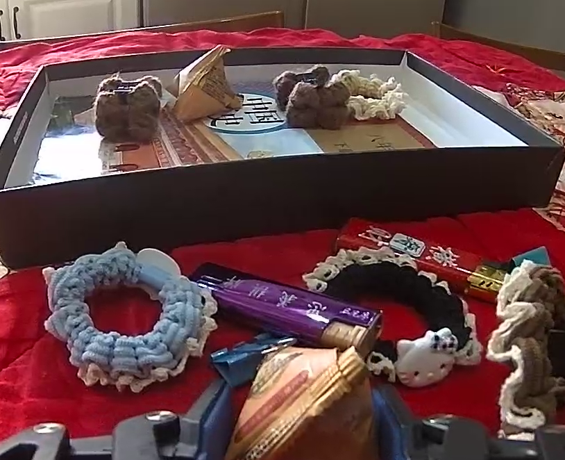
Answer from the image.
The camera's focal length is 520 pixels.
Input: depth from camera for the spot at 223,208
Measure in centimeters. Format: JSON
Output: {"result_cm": 23.5}
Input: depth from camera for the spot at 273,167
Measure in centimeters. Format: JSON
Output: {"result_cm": 23.1}
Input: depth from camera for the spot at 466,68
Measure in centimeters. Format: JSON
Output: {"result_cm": 55.4}
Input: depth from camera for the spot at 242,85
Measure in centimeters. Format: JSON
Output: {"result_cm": 41.6}
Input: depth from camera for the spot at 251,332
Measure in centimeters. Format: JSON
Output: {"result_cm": 19.3}
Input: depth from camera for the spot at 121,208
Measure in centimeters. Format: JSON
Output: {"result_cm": 22.0}
